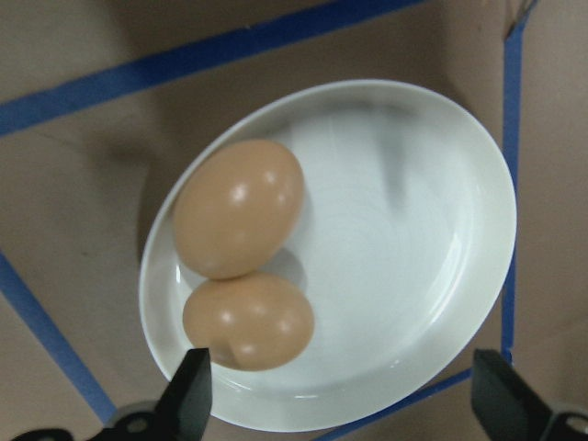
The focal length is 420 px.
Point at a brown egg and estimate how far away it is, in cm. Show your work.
Position in the image: (254, 319)
Endpoints: (187, 333), (312, 311)
Apparent span = √((312 - 187)² + (333 - 311)²) = 127 px
Real span ≈ 5.3 cm
Distance from the camera = focal length · real span / apparent span = 420 · 5.3 / 127 = 17.5 cm
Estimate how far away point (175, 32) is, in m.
0.148
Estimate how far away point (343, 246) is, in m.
0.206
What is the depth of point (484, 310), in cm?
23.6
